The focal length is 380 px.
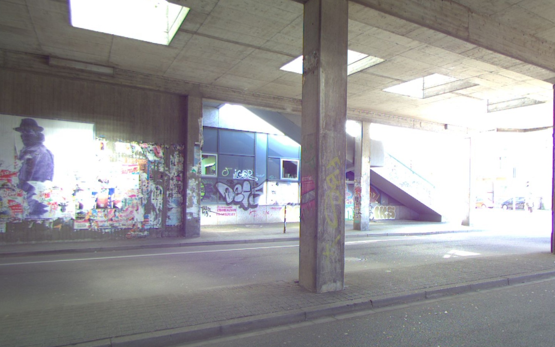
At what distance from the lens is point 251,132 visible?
1753 cm

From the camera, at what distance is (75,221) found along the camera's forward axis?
1143 centimetres

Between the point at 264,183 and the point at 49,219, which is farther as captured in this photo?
the point at 264,183

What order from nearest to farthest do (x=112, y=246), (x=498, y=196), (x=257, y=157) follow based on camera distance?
(x=112, y=246) < (x=257, y=157) < (x=498, y=196)

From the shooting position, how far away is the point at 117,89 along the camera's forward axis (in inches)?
475

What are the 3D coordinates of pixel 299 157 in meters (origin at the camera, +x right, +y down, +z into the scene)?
(0.33, -0.22, 5.53)

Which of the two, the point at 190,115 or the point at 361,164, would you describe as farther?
the point at 361,164

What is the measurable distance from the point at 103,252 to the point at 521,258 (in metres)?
9.60

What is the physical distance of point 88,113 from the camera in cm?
1173

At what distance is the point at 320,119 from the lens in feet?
17.3

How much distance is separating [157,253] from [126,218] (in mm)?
3190

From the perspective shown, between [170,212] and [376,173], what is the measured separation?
10.5m

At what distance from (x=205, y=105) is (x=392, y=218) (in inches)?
432

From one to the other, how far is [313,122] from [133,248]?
7.12 meters

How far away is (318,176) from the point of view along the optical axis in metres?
5.23

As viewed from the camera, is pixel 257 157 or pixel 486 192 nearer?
pixel 257 157

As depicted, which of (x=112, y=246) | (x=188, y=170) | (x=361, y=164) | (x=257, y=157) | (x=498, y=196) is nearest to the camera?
(x=112, y=246)

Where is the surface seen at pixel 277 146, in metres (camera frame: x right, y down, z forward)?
(0.03, -1.22, 18.09)

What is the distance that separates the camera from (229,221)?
1683cm

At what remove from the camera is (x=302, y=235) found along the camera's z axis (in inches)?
211

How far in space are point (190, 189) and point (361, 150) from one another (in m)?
7.19

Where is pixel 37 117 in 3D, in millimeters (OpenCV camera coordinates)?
(-6486, -1441, 11164)

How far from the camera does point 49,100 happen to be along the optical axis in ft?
37.1
